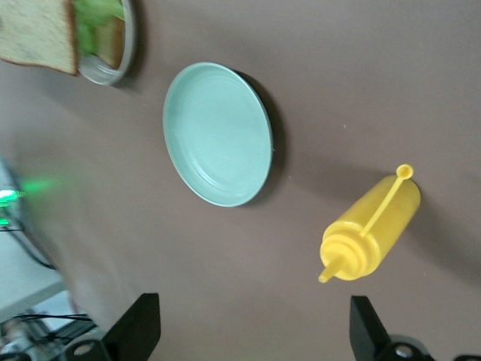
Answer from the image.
Query: How far must I translate sideways so my jaws align with the yellow squeeze bottle?
Result: Right by 6.9 centimeters.
Query: In the direction the gripper is pointing, how far off is the plate at (217,125)?
Result: 33.1 centimeters.
Query: Is the plate at (217,125) left or right of the robot hand?
Result: Left.
Query: Estimate the camera's range to the yellow squeeze bottle.
Result: 24.5 centimeters.
